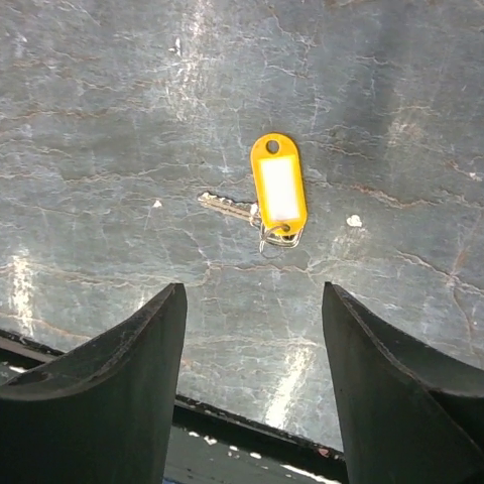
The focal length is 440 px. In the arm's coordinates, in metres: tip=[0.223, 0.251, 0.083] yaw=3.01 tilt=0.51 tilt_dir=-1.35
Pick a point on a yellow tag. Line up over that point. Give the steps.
Yellow tag: at (274, 156)
Going straight down, the gripper lands at: (280, 225)
Offset right in the picture ≈ -0.003 m
Offset up in the picture ≈ 0.033 m
Picture right, in the arm's axes = (cos(yaw), sin(yaw)) = (cos(3.01), sin(3.01)) = (-0.991, 0.131)
Picture up, in the arm's axes = (-sin(yaw), cos(yaw)) = (-0.131, -0.991)
Move = offset right × picture right + offset up × picture up = -0.003 × (-0.991, 0.131) + 0.033 × (-0.131, -0.991) = (-0.001, -0.033) m
New position = tip + move = (0.223, 0.251) + (-0.001, -0.033) = (0.222, 0.218) m
Distance to move = √((-0.001)² + (-0.033)²) = 0.033 m
Lined up to begin with (within 0.02 m)? 0.033 ≥ 0.02, so no
